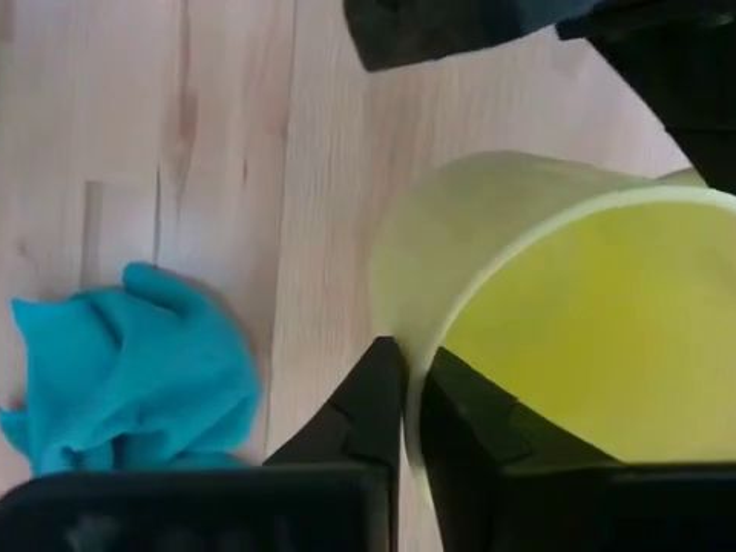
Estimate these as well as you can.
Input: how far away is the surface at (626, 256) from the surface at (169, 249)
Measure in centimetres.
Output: 28.3 cm.
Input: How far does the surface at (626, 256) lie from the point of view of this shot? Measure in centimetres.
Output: 13.3 cm.
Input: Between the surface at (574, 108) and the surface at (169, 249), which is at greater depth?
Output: The surface at (169, 249).
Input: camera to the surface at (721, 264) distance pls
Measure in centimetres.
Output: 11.4 cm.
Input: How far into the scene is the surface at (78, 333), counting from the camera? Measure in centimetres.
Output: 29.8 cm.
